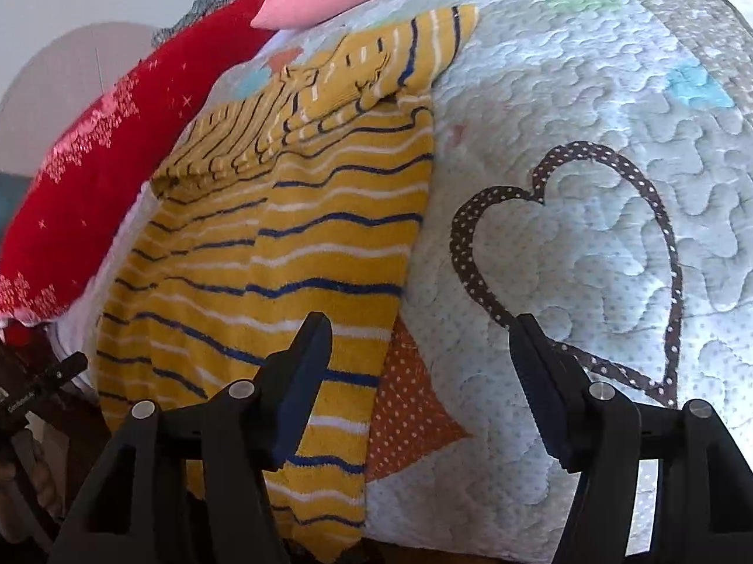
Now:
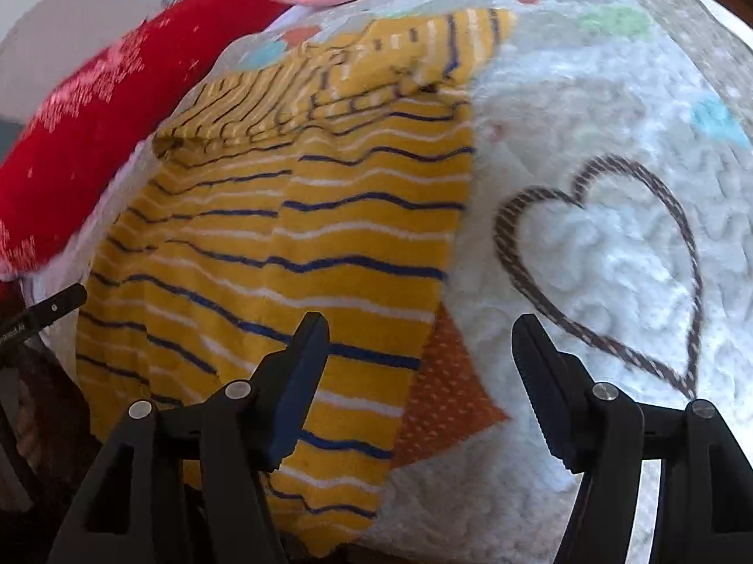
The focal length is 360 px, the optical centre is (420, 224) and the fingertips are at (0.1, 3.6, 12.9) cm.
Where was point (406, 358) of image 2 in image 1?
[367, 376]
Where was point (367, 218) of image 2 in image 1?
[330, 239]
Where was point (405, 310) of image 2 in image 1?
[364, 328]
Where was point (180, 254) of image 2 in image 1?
[176, 290]
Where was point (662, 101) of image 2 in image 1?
[633, 74]
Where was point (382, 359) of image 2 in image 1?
[345, 378]
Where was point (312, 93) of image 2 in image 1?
[285, 119]
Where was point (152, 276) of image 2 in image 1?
[153, 312]
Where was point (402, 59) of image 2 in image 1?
[367, 72]
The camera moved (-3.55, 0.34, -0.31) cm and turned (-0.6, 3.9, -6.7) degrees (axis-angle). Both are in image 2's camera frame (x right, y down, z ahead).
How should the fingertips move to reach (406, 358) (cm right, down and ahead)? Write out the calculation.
Match in image 1: (367, 376)
Lens distortion: small
Corrected for the turn = (367, 376) rotated by (0.6, -3.9, 6.7) degrees = (325, 365)
Disparity in x = 325 − 406 = -81 px
Pixels from centre = 325 − 420 = -95 px
Depth = (focal length × move right − pixels from centre × move ahead) ÷ disparity = (360 × (-3.55) − (-95) × (-0.31)) ÷ (-81) = (-1278 − 29.45) ÷ (-81) = -1307.45 ÷ (-81) = 16.1 cm
Right of the camera ≈ -0.6 cm
Down from the camera ≈ 6.3 cm
From the fingertips = (right, down, depth) − fingertips = (-0.6, 6.3, 16.1) − (0.1, 3.6, 12.9) = (-0.7, 2.7, 3.2) cm
Between the fingers? no
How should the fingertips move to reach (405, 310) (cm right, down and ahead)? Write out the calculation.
Match in image 1: (364, 328)
Lens distortion: small
Corrected for the turn = (364, 328) rotated by (0.6, -3.9, 6.7) degrees = (327, 317)
Disparity in x = 327 − 405 = -78 px
Pixels from centre = 327 − 420 = -93 px
Depth = (focal length × move right − pixels from centre × move ahead) ÷ disparity = (360 × (-3.55) − (-93) × (-0.31)) ÷ (-78) = (-1278 − 28.83) ÷ (-78) = -1306.83 ÷ (-78) = 16.8 cm
Right of the camera = (x − centre x) × depth ÷ focal length = (405 − 420) × 16.8 ÷ 360 = -0.7 cm
Down from the camera = (y − centre y) × depth ÷ focal length = (310 − 224) × 16.8 ÷ 360 = 4.0 cm
From the fingertips = (right, down, depth) − fingertips = (-0.7, 4.0, 16.8) − (0.1, 3.6, 12.9) = (-0.8, 0.4, 3.9) cm
Between the fingers? no
